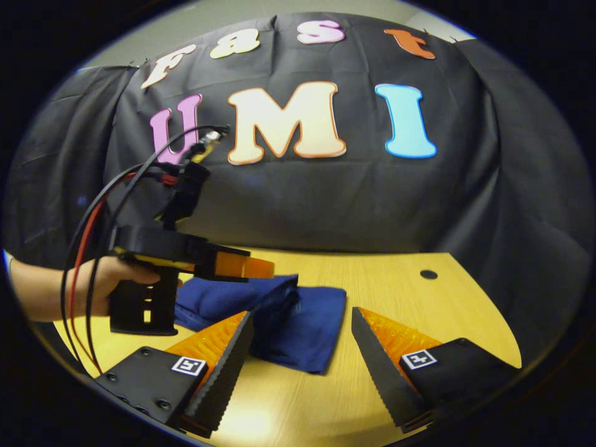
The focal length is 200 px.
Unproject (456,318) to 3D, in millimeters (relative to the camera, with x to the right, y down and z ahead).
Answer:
(333, 224, 267)

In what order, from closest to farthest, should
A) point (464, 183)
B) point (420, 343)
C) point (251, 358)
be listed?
point (420, 343) < point (251, 358) < point (464, 183)

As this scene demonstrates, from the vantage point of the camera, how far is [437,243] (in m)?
0.54

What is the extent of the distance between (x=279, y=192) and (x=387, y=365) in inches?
22.97

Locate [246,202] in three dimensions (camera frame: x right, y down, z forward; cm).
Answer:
(-17.1, -7.9, 64.5)

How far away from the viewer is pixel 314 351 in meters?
0.25

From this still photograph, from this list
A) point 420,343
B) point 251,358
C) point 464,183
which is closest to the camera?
point 420,343

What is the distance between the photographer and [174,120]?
1.857 ft

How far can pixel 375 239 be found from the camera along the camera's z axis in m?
0.59

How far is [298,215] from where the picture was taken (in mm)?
624

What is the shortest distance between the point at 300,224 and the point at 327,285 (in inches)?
9.71

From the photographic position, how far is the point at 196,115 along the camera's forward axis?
0.55m

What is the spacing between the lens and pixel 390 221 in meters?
0.56

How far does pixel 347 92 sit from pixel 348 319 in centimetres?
69.5

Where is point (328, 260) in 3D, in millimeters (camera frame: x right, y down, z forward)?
(93, 129, 599)

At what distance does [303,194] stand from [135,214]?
851 millimetres

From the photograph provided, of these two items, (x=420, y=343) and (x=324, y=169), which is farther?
(x=324, y=169)

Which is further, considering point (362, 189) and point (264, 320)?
point (362, 189)

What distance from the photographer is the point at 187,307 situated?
32.1 centimetres

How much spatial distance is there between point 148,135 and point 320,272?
0.95m

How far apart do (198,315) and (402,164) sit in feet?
2.15

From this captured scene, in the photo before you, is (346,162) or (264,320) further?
(346,162)

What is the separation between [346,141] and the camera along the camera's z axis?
1.699ft
